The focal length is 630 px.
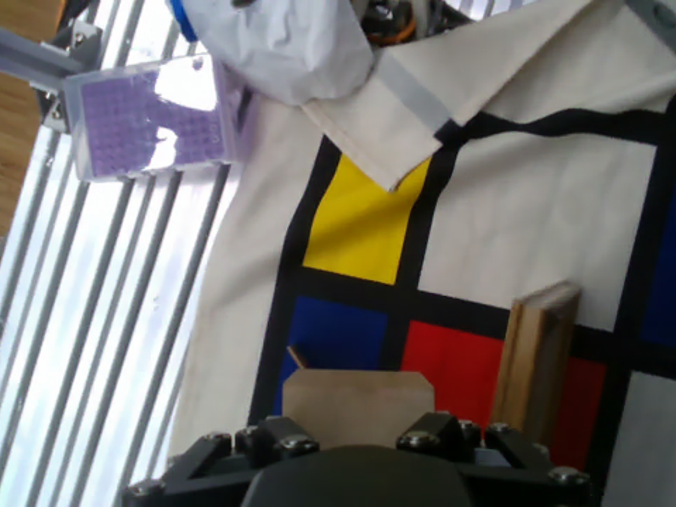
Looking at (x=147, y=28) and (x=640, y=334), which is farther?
(x=147, y=28)

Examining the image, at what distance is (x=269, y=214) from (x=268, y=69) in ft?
0.401

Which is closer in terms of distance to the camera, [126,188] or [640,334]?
[640,334]

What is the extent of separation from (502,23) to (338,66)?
0.134 metres

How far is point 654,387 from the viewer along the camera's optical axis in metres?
0.521

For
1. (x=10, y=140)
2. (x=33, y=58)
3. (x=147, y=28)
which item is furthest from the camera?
(x=10, y=140)

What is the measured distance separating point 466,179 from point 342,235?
0.379 feet

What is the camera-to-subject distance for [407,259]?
0.548 meters

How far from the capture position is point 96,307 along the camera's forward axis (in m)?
0.598

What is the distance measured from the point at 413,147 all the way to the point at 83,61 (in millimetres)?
305

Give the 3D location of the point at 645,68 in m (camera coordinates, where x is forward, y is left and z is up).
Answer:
(0.509, -0.251, 0.151)

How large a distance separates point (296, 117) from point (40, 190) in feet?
0.819

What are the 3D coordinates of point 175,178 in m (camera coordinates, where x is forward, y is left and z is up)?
(0.582, 0.146, 0.068)

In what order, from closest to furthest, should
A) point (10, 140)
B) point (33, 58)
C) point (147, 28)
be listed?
point (33, 58), point (147, 28), point (10, 140)

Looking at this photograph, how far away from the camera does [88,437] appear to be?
605mm

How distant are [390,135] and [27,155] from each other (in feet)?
4.055

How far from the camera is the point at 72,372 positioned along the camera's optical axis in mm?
605

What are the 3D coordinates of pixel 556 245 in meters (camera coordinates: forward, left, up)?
(0.527, -0.184, 0.007)

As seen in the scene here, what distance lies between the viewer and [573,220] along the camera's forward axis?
524 millimetres

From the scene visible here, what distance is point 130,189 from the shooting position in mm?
589

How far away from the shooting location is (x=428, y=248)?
0.545 m

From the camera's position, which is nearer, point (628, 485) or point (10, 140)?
point (628, 485)

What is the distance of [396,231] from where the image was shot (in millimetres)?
548
